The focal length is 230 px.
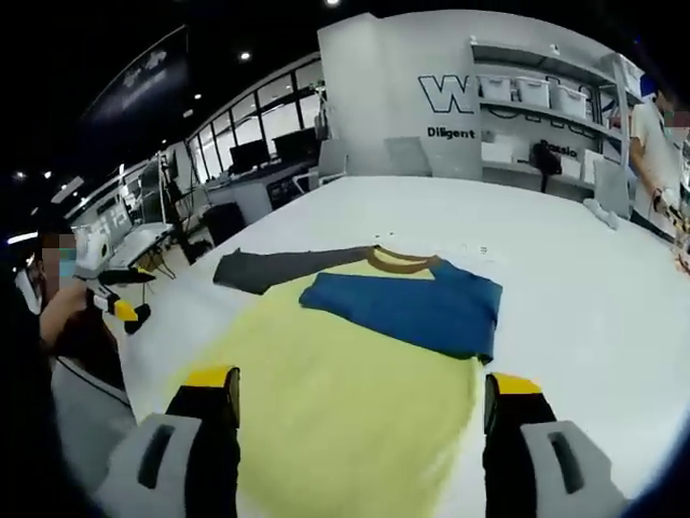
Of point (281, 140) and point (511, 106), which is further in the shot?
point (281, 140)

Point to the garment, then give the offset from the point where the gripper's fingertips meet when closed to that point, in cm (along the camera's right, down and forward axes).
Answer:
(357, 378), offset (-1.1, 6.2, 10.2)

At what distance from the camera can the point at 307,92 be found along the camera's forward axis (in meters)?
2.695

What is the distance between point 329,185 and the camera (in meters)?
1.010

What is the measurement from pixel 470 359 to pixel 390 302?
13.5 cm

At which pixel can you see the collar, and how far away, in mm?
(401, 259), 403 mm

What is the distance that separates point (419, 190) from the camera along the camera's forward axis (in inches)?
29.55

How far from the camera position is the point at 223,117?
3.543m

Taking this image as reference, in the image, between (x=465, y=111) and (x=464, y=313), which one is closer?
(x=464, y=313)

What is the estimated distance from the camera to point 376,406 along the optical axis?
0.650 ft

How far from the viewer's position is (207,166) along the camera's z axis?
4.614m

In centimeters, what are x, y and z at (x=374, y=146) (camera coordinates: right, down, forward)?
(19.1, -139.6, 228.0)

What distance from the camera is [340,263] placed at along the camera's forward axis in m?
0.420

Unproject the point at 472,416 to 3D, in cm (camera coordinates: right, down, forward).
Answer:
(11.2, 14.1, 16.8)

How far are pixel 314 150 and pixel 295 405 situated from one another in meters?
2.719

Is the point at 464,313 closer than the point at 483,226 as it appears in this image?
Yes

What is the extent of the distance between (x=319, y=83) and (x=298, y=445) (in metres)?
3.857

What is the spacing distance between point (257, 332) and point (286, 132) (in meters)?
4.005

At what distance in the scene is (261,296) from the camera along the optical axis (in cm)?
36.8
